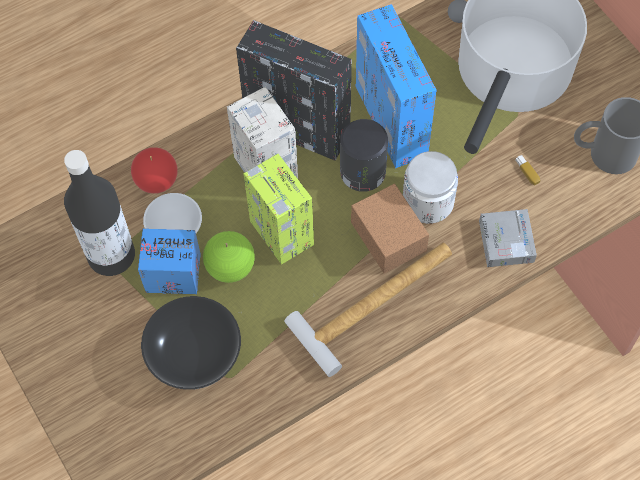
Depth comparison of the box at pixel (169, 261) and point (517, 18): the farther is point (517, 18).
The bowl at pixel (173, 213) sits 201 cm from the camera.
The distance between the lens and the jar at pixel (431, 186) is 192 cm.
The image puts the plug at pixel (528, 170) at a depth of 203 cm.
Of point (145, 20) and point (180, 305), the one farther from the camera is point (145, 20).
